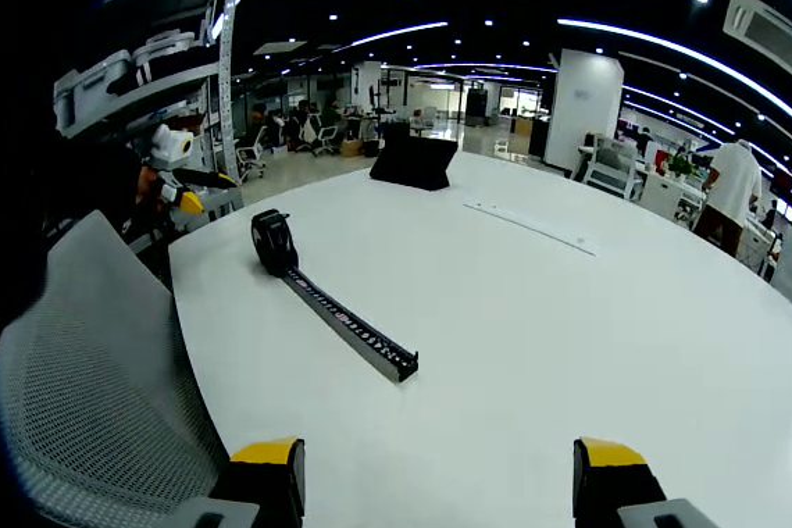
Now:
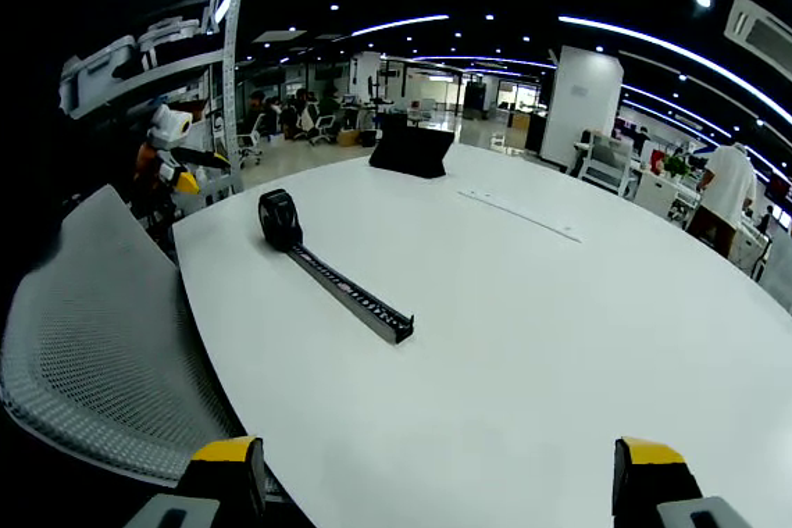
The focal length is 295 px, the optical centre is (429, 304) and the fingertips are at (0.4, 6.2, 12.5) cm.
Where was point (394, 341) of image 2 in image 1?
[397, 379]
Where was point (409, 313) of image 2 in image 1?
[412, 349]
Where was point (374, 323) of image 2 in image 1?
[375, 359]
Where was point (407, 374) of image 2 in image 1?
[412, 414]
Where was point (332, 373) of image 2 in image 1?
[330, 416]
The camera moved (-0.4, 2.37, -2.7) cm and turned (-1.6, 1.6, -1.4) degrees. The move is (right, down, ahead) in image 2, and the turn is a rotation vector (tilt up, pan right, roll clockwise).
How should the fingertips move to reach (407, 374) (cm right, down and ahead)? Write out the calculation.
Match in image 1: (412, 414)
Lens distortion: too large to triangulate
Estimated depth: about 26.7 cm
Right of the camera = (x - centre x) * depth / focal length = (407 - 429) * 26.7 / 295 = -2.0 cm
Down from the camera = (y - centre y) * depth / focal length = (374 - 304) * 26.7 / 295 = 6.3 cm
From the fingertips = (right, down, depth) - fingertips = (-2.0, 6.3, 26.7) - (0.4, 6.2, 12.5) = (-2.4, 0.1, 14.2) cm
Between the fingers? no
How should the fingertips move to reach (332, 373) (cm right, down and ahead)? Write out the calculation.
Match in image 1: (330, 416)
Lens distortion: too large to triangulate
Estimated depth: about 26.0 cm
Right of the camera: about -9.0 cm
Down from the camera: about 6.4 cm
From the fingertips = (right, down, depth) - fingertips = (-9.0, 6.4, 26.0) - (0.4, 6.2, 12.5) = (-9.4, 0.2, 13.5) cm
Between the fingers? no
